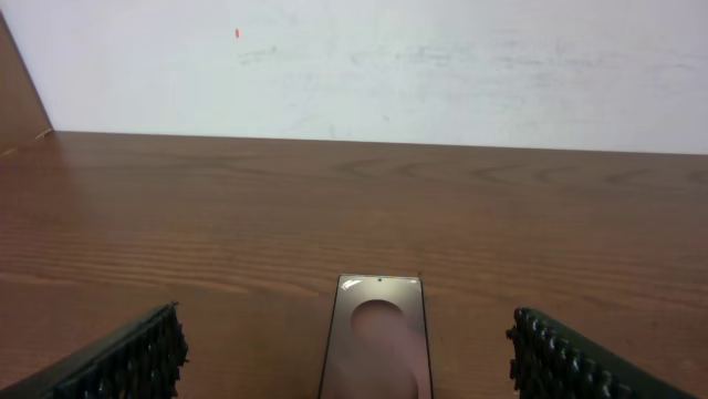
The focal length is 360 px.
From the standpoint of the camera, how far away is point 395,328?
0.293m

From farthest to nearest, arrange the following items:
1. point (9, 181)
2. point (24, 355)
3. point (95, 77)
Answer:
point (95, 77)
point (9, 181)
point (24, 355)

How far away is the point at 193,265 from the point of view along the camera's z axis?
34.7cm

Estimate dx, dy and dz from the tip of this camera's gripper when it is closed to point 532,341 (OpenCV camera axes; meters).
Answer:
(0.046, 0.003, -0.003)

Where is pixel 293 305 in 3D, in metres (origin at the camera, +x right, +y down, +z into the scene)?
(-0.054, 0.091, 0.310)

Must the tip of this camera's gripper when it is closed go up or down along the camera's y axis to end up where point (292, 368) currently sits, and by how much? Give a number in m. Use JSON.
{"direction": "down", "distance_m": 0.090}

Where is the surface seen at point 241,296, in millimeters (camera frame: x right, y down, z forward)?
(-101, 85, 317)

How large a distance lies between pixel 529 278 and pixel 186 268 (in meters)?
0.330

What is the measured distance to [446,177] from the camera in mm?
509

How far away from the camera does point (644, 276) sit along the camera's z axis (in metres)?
0.351

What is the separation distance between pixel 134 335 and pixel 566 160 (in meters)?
0.634

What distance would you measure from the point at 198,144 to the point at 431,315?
1.509 feet

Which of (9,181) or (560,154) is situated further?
(560,154)

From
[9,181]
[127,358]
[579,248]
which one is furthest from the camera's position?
[9,181]

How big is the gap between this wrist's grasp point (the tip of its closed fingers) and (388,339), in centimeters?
20.6

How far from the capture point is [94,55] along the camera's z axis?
548mm

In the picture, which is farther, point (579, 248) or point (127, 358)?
point (579, 248)

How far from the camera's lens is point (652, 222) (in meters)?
0.431

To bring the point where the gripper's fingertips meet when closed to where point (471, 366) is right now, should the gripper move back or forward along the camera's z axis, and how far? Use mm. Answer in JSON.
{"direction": "forward", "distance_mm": 172}

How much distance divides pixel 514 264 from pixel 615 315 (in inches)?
3.58

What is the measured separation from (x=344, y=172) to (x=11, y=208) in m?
0.400

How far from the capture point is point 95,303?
305 mm

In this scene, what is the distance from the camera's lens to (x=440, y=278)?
342 millimetres

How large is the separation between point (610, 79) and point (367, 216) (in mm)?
465

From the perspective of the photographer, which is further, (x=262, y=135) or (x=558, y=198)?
(x=262, y=135)

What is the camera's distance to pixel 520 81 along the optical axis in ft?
1.850

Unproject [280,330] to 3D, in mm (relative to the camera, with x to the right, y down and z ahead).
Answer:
(-61, 105, 288)
